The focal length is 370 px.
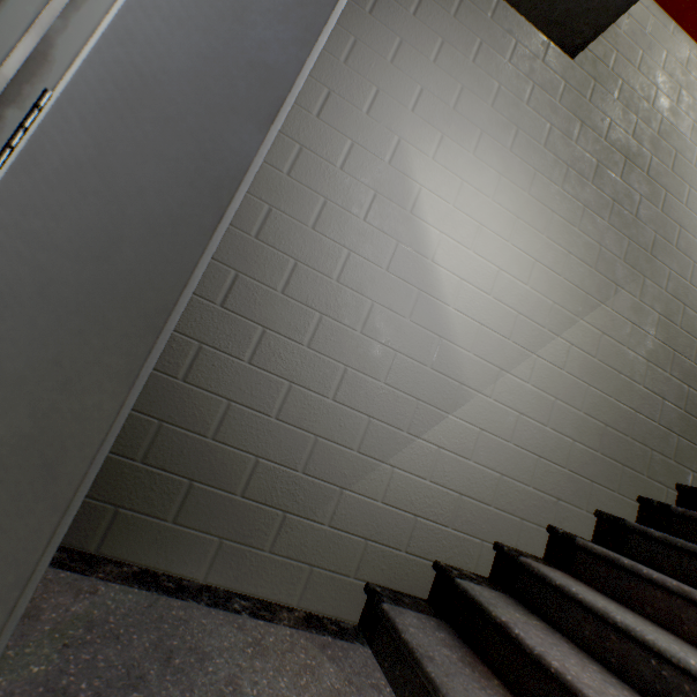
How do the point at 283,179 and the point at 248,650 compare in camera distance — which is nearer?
the point at 248,650

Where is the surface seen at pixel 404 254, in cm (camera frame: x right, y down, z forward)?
(27, -46, 182)

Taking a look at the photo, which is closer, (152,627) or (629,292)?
(152,627)

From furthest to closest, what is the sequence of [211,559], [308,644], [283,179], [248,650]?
1. [283,179]
2. [211,559]
3. [308,644]
4. [248,650]

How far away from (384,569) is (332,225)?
1.58 metres

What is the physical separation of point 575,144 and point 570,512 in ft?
7.07

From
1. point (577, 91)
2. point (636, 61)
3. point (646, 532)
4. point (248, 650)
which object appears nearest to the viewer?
point (248, 650)

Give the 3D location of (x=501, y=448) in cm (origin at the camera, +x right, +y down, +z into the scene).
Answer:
(79, 51, 193)

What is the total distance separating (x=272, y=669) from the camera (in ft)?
3.75

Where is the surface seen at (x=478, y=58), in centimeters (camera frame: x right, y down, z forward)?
(72, -162, 205)

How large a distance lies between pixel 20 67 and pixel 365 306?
4.29 ft

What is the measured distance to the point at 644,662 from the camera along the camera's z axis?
4.00 ft

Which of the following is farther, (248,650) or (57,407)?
(248,650)

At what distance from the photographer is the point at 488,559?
1.86m

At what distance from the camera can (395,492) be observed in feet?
5.64

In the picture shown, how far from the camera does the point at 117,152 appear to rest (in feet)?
2.25

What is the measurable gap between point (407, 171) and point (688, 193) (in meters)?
2.19

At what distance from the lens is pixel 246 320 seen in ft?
5.07

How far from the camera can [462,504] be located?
1.83m

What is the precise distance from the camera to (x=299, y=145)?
1.67 metres

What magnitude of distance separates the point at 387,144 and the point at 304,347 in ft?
3.61

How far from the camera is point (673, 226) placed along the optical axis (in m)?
2.51

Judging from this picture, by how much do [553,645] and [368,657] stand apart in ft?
2.15
